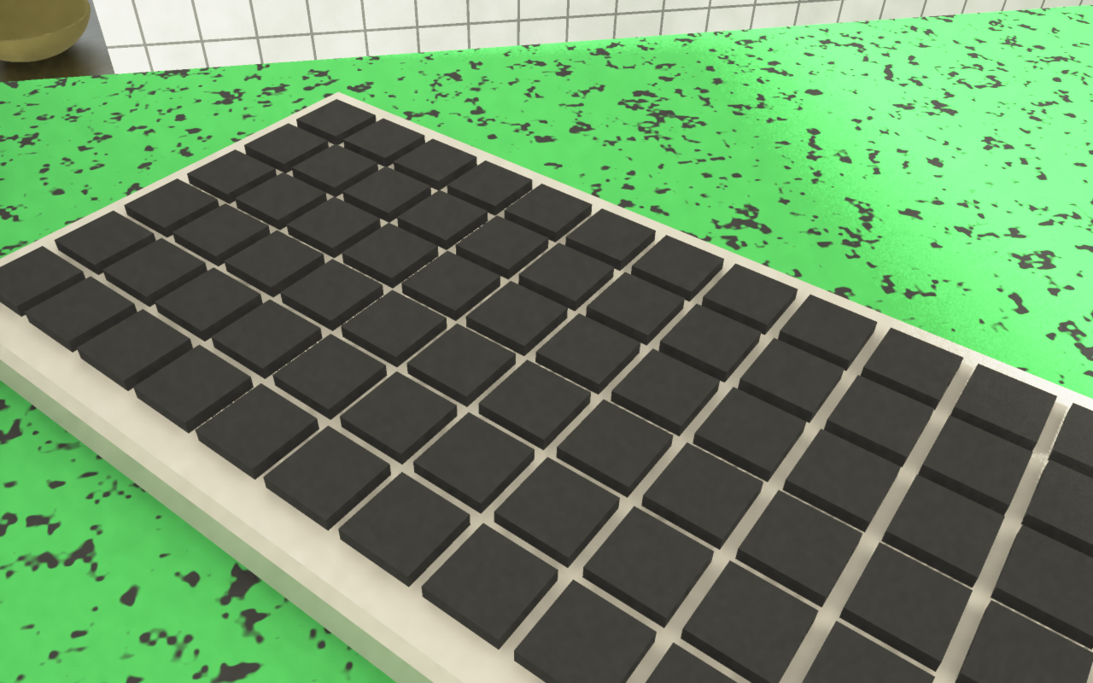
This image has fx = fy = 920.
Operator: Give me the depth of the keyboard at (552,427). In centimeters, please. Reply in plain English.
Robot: The keyboard at (552,427) sits about 17.6 centimetres away.
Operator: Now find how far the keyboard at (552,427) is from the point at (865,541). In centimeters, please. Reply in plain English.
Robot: roughly 6.0 centimetres
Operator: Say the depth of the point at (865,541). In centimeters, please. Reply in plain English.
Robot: Estimated at 16.2 centimetres.
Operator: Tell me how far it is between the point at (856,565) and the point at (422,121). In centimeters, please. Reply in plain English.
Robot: Close to 20.3 centimetres.
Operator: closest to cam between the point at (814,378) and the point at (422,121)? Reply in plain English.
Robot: The point at (814,378) is closest.
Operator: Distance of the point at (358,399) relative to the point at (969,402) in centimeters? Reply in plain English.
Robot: It's about 12.3 centimetres.
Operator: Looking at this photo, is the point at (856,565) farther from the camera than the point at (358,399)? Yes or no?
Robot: No.
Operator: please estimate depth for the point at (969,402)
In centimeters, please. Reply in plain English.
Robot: I'd say 18.4 centimetres.
